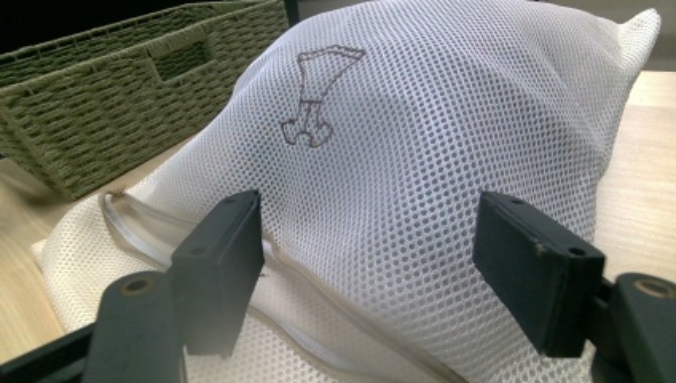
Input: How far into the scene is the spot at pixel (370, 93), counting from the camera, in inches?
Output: 7.6 inches
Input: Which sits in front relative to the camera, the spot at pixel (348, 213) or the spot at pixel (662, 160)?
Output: The spot at pixel (348, 213)
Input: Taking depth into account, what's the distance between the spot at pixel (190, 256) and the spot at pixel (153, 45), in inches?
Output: 15.8 inches
